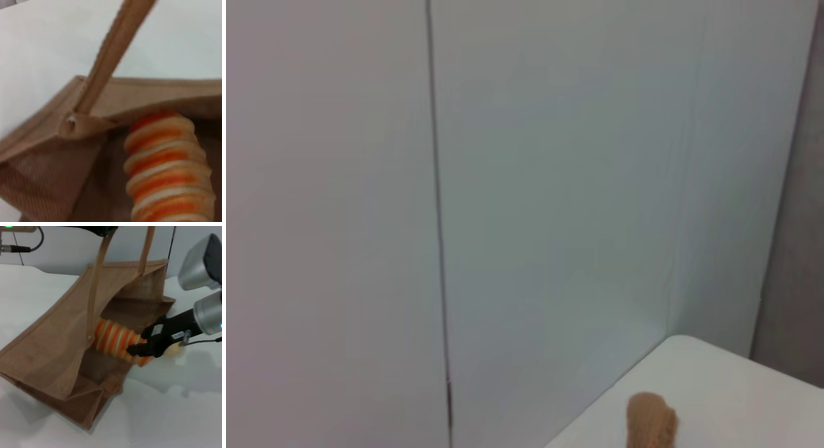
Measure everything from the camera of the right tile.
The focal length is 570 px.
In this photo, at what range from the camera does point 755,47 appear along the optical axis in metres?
0.755

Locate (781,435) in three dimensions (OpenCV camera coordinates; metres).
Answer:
(0.284, 0.226, 0.621)

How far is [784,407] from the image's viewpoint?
0.663m

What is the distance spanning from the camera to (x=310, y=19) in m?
0.297

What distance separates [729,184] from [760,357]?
1.615ft

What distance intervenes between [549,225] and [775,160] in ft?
1.978

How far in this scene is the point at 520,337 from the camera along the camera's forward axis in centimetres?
52.2

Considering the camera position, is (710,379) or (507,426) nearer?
(507,426)

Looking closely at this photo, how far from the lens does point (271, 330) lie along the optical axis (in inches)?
12.92

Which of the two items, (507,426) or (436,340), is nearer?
(436,340)

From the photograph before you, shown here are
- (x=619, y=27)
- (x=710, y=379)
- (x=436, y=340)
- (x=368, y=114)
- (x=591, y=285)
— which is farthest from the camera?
(x=710, y=379)

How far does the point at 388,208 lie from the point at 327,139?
0.208ft

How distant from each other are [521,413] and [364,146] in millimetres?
328

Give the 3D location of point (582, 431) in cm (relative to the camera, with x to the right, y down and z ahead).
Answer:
(7.0, 22.6, 63.0)

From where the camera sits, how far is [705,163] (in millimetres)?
736

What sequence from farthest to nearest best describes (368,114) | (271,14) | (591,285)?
(591,285), (368,114), (271,14)

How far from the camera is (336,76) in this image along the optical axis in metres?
0.318

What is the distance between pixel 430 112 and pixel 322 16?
0.092m

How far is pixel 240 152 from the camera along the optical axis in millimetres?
289

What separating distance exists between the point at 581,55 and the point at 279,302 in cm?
30.6

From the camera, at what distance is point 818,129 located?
0.952 meters

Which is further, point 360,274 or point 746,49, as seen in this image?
point 746,49

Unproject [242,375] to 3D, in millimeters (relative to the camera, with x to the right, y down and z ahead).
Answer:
(-154, 84, 322)
